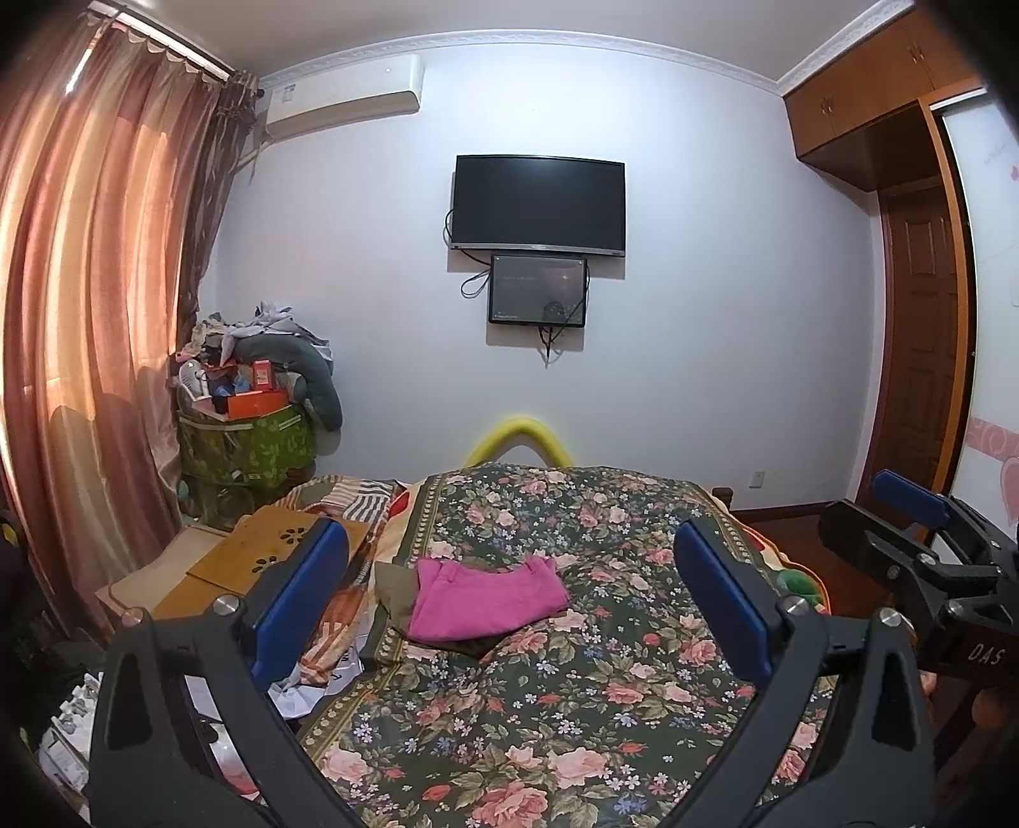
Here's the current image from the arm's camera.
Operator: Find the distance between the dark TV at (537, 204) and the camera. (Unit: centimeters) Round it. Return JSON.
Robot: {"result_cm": 147}
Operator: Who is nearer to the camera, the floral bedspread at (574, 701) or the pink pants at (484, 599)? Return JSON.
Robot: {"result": "floral bedspread"}
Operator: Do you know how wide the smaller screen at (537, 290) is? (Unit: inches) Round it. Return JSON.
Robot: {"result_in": 15}
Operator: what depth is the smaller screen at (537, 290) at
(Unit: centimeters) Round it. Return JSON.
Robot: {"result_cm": 154}
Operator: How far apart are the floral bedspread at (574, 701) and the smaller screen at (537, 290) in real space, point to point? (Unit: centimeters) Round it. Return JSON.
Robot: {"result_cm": 144}
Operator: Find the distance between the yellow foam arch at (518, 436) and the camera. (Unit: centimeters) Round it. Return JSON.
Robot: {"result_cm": 174}
